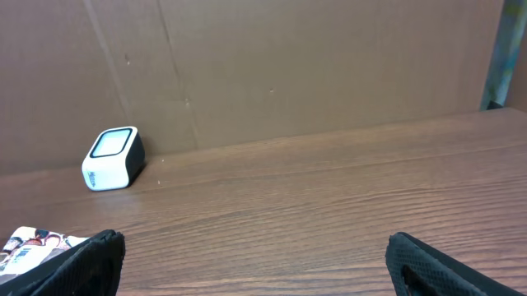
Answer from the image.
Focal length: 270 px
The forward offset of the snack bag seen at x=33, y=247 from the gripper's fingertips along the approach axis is 17.9 centimeters.
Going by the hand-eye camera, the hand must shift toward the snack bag down.
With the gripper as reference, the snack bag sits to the left.
